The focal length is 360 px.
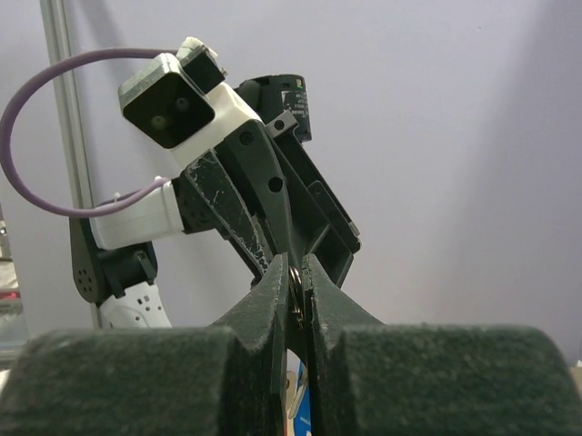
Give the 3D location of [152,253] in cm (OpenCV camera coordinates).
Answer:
(-19.4, 4.2, 47.8)

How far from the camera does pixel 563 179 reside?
2.350 ft

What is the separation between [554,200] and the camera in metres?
0.73

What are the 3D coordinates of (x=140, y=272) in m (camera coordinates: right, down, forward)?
(-0.207, 0.066, 0.470)

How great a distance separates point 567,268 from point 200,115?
0.86 metres

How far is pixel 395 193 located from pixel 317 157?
6.77 inches

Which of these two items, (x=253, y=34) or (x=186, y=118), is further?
(x=253, y=34)

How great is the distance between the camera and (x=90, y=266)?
443 mm

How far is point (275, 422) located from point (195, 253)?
67.1 centimetres

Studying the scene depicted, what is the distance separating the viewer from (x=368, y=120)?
0.68 metres

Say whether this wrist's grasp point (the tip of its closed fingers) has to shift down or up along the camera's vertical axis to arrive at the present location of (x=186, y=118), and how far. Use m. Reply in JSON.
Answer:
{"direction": "up", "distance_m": 0.079}

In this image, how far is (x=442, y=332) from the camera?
3.4cm

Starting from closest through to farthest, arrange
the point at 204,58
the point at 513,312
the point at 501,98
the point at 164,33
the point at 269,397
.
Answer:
1. the point at 269,397
2. the point at 204,58
3. the point at 164,33
4. the point at 501,98
5. the point at 513,312

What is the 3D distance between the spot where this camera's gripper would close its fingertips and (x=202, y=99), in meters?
0.12

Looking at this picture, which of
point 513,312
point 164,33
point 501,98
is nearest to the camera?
point 164,33

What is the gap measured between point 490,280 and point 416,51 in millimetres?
495

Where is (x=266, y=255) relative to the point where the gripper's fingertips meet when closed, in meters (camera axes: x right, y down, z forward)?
(-0.014, 0.000, 0.025)

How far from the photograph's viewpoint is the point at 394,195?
715 mm

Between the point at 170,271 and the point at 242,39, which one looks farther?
the point at 170,271

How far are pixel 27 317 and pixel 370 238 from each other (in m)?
0.79

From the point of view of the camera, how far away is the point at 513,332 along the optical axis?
3.4 cm

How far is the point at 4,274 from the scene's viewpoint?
1.09 m

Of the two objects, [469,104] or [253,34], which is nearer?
[253,34]

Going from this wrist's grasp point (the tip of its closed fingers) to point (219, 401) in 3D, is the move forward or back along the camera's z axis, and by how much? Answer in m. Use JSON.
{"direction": "back", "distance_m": 0.116}

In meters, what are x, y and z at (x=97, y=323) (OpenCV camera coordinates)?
(-0.417, 0.211, 0.739)

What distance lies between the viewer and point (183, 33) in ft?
2.05

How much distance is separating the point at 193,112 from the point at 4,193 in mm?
753
